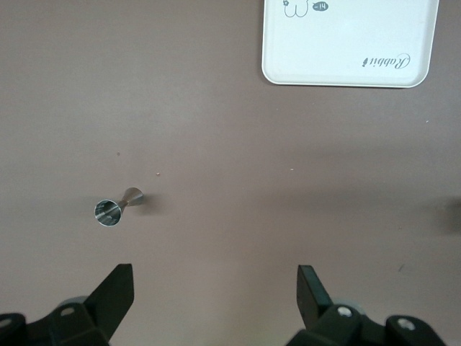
does the gripper need to shift right to line up with the jigger
No.

How far off is the jigger from whoever took this picture?
49.0 cm.

